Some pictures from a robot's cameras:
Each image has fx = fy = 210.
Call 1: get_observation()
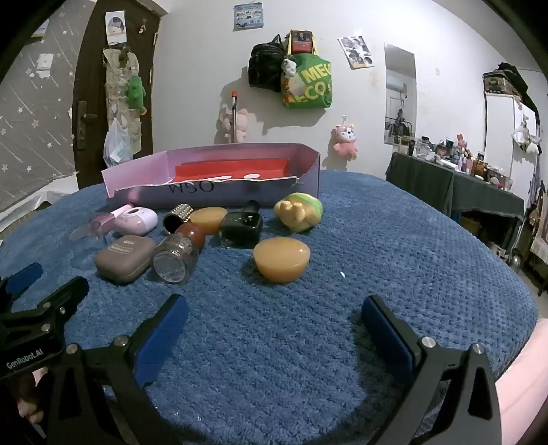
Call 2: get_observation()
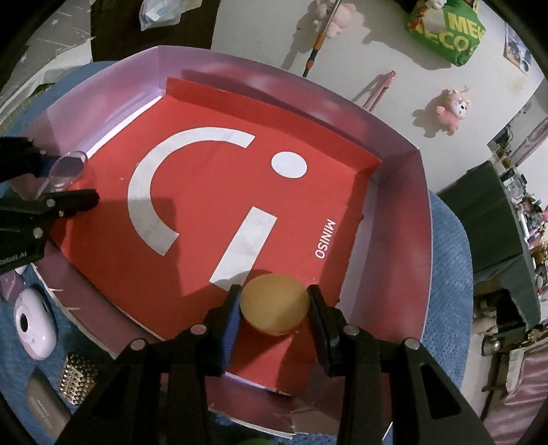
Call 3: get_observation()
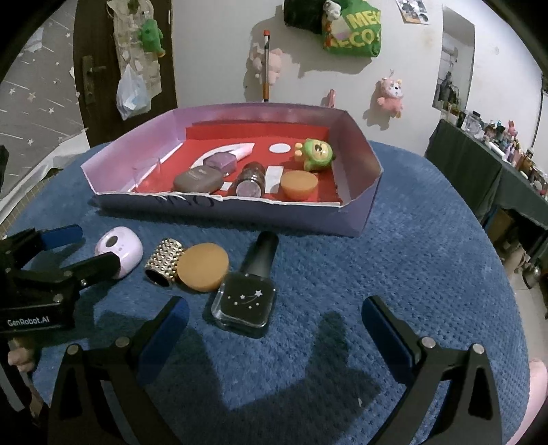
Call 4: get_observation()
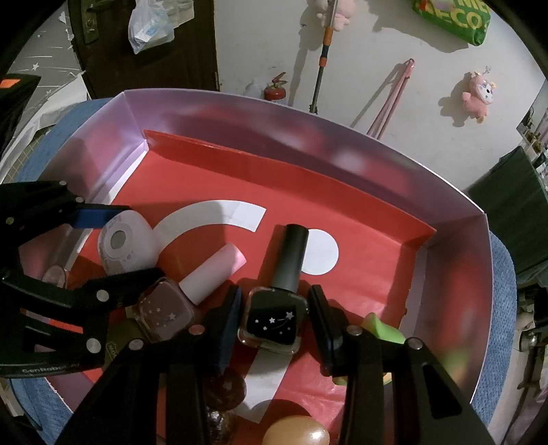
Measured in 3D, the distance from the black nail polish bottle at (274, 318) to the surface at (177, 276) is 7.2 cm.
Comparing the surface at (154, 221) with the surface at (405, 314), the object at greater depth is the surface at (154, 221).
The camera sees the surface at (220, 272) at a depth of 11.7 cm.
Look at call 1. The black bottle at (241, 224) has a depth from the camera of 16.9 cm.
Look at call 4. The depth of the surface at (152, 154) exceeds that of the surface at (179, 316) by 6.7 cm.
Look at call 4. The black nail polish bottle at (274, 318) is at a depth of 10.2 cm.
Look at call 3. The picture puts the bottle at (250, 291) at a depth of 12.0 cm.
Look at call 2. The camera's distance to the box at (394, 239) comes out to 13.6 cm.
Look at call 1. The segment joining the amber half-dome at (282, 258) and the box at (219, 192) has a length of 14.5 cm.
